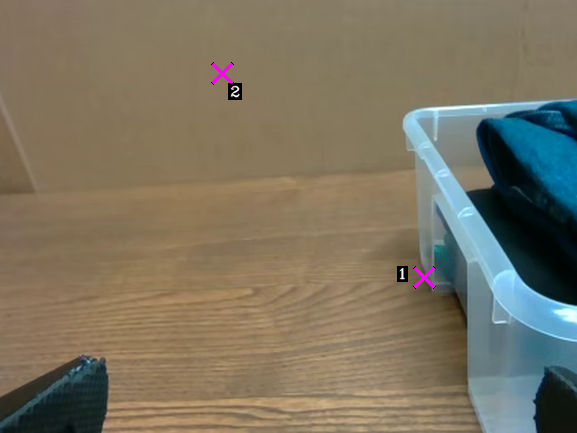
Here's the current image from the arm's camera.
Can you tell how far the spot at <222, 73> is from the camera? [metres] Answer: 0.572 metres.
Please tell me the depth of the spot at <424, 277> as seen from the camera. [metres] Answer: 0.398 metres.
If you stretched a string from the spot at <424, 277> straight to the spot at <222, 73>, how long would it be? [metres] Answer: 0.359 metres.
